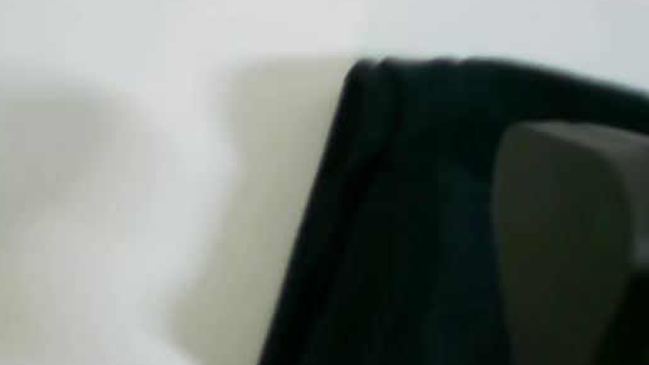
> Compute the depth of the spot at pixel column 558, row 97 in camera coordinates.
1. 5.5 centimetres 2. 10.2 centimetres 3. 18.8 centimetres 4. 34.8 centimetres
3
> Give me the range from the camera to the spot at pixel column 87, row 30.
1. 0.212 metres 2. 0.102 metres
1
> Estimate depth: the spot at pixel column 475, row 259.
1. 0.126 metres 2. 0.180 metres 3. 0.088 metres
2
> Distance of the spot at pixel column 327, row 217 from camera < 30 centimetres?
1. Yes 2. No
1
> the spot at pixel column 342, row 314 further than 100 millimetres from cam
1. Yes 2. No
1
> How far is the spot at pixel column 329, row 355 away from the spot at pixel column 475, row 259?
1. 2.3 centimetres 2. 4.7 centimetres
2
